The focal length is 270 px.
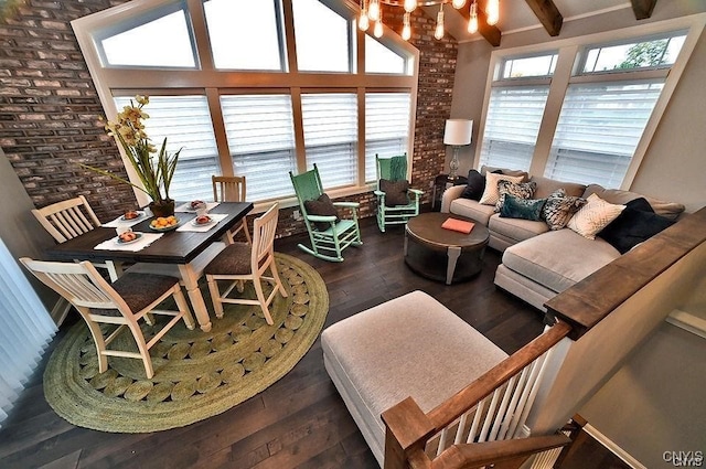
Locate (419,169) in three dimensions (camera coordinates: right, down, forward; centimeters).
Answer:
(115, -112, 471)

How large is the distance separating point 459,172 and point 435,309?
364 centimetres

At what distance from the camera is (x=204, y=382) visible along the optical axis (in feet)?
6.12

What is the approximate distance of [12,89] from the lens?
213 cm

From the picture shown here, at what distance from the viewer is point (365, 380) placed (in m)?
1.37

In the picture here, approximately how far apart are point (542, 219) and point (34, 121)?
488 cm

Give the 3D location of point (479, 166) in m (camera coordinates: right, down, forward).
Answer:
(2.04, -1.10, 4.41)

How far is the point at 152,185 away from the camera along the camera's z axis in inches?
84.7

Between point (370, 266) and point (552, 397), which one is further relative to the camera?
point (370, 266)

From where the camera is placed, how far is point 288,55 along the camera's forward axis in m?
3.15

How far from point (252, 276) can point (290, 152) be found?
1.98 m

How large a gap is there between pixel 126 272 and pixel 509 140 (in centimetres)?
469

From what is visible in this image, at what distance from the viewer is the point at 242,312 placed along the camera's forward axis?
97.0 inches

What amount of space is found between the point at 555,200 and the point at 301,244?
300 centimetres

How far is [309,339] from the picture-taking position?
7.20ft

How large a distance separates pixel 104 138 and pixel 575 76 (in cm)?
494

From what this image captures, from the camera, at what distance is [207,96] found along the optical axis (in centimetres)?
288

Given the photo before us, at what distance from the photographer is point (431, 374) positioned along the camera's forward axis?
4.45ft

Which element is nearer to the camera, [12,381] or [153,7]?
[12,381]

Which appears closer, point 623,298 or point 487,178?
point 623,298

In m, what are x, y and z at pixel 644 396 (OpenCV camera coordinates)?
(2.61, 1.45, 2.45)

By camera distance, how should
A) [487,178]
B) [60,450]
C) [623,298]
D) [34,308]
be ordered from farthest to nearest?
[487,178] → [34,308] → [60,450] → [623,298]

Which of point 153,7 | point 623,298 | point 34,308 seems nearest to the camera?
point 623,298
